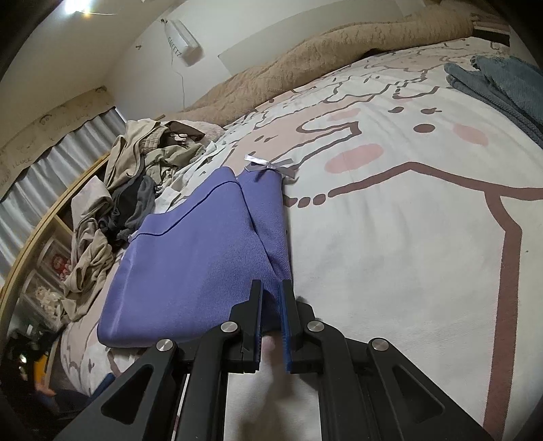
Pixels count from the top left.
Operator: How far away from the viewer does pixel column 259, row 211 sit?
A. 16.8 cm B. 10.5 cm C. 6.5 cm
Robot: A
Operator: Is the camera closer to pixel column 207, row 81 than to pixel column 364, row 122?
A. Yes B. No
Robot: B
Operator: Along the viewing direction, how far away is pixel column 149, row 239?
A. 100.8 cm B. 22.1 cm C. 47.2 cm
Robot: B
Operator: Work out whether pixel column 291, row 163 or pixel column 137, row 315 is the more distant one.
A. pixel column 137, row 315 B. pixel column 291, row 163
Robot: B
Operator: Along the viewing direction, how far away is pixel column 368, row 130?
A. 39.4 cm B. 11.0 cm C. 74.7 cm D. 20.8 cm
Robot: D
